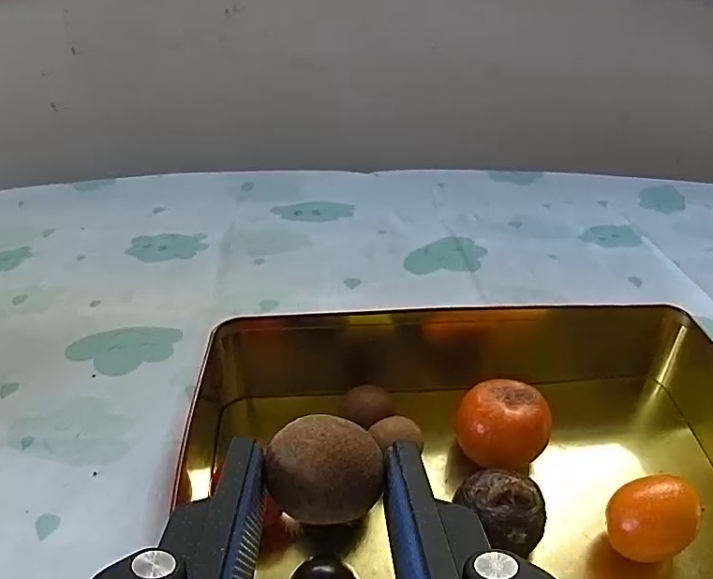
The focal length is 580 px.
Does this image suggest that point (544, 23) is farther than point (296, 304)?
Yes

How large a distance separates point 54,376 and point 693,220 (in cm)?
54.2

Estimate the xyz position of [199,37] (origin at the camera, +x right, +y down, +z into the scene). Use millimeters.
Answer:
(-171, -281, 581)

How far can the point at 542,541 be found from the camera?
209 millimetres

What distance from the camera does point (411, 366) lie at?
10.70 inches

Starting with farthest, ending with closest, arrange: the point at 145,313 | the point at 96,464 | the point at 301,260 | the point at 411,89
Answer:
1. the point at 411,89
2. the point at 301,260
3. the point at 145,313
4. the point at 96,464

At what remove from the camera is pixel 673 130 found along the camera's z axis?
0.636 m

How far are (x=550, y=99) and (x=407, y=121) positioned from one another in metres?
0.172

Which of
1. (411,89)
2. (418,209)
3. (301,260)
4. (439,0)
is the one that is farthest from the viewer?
(411,89)

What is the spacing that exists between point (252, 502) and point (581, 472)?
0.189 meters

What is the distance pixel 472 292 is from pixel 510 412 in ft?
0.485

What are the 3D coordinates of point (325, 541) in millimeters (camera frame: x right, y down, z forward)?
(-11, 98, 209)

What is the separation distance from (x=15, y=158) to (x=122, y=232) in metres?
0.343

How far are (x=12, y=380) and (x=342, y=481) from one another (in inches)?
10.04

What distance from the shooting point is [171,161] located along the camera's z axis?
651mm

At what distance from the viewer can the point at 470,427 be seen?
0.767 ft

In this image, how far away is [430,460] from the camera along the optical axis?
9.65 inches

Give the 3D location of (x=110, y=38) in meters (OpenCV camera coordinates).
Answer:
(-0.278, -0.290, 0.573)

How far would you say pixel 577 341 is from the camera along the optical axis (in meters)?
0.273

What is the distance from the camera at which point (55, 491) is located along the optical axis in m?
0.220

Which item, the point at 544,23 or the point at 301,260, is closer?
the point at 301,260

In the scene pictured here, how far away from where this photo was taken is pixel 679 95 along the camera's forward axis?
0.613 meters

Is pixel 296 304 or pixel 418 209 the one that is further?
pixel 418 209
